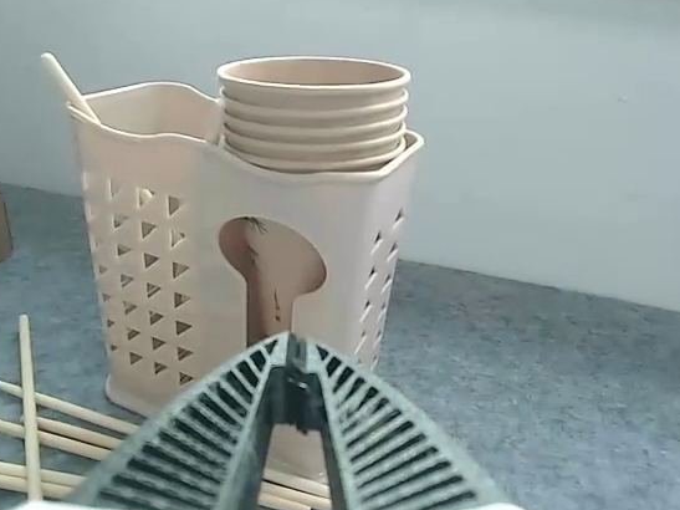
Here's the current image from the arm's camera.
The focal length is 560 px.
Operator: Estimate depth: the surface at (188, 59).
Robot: Estimated at 459 millimetres.
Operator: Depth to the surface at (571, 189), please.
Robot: Approximately 435 millimetres.
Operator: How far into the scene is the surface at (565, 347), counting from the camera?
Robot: It's about 396 millimetres away.
